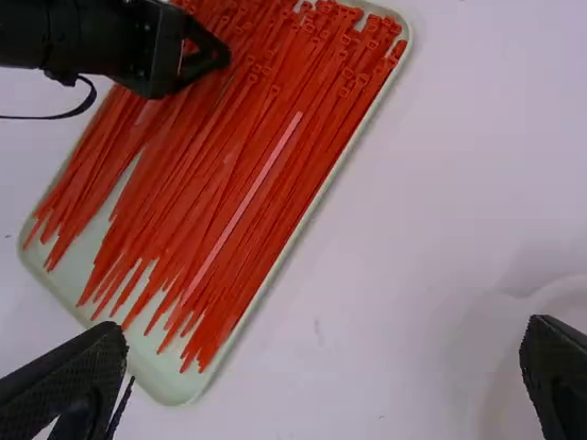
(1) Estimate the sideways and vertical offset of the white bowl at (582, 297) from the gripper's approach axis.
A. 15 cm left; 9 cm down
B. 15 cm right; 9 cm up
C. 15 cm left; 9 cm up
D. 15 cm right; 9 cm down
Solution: D.
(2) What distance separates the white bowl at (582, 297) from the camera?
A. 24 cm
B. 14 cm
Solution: A.
